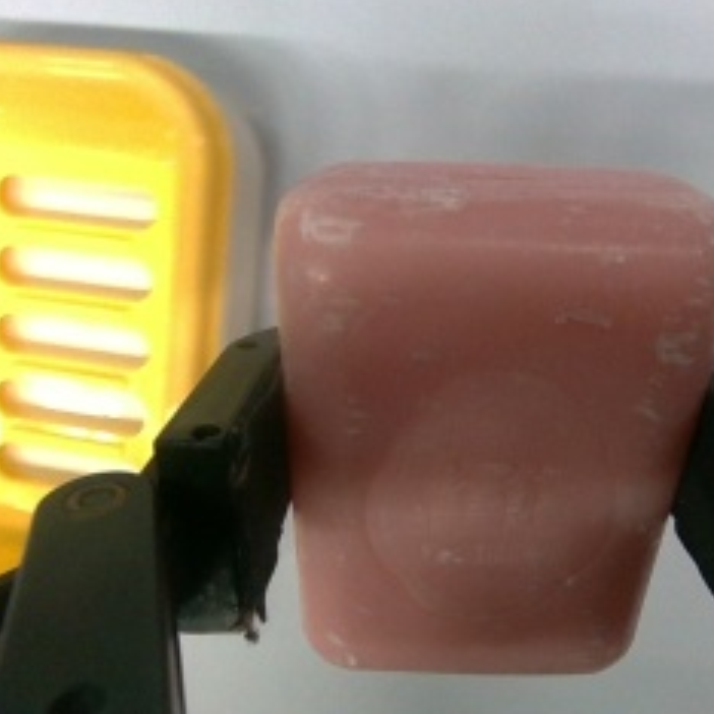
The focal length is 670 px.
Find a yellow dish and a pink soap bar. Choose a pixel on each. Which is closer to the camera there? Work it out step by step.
Yellow dish: at (19, 166), depth ~ 16.0 cm
Pink soap bar: at (504, 294), depth ~ 6.6 cm
Comparison: 6.6 < 16.0
Closer: pink soap bar
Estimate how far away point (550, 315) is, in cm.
6.7
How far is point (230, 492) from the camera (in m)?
0.068
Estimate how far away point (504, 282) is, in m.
0.066
